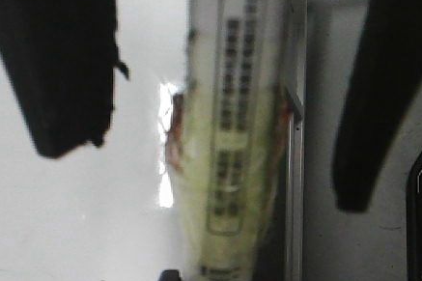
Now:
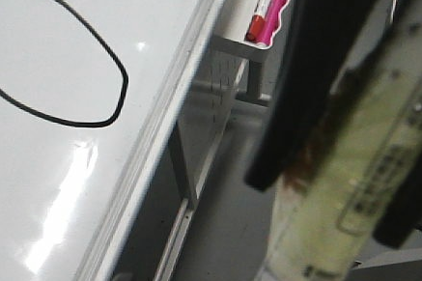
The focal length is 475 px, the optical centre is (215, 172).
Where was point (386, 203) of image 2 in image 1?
on the gripper
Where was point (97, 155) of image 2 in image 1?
hidden
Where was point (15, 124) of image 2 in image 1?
hidden
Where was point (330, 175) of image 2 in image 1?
moved
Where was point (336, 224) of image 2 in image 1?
moved
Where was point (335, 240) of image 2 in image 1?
moved
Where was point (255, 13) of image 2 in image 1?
out of view
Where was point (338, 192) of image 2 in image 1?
moved
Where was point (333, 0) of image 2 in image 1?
moved
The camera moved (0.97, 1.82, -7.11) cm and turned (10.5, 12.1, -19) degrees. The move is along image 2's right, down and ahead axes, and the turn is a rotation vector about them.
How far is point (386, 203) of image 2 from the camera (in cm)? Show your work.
In image 1: it moves with the camera, so can't triangulate
Depth by eye ≈ 7.6 cm
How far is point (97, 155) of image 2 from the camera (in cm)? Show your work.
In image 1: hidden, so can't triangulate
Depth by eye ≈ 29.3 cm
